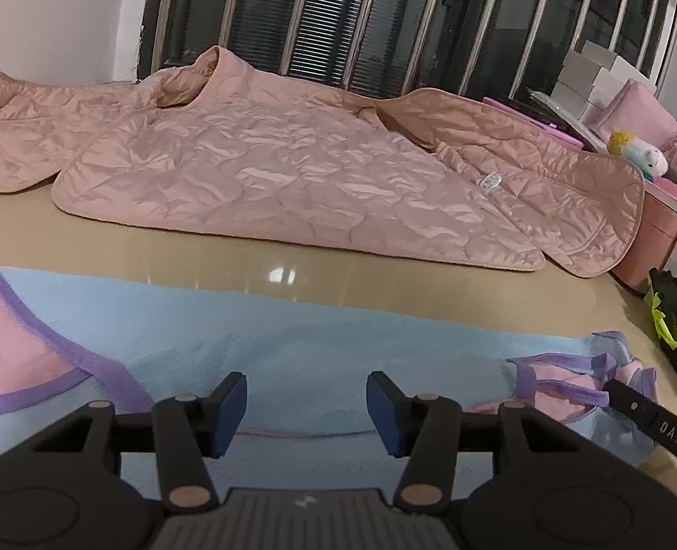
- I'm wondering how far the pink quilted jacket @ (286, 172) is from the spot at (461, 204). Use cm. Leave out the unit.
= 21.7
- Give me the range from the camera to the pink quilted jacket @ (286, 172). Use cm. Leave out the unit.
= 41.4
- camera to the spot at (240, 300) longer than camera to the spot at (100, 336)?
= Yes.
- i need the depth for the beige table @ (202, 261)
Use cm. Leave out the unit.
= 26.3
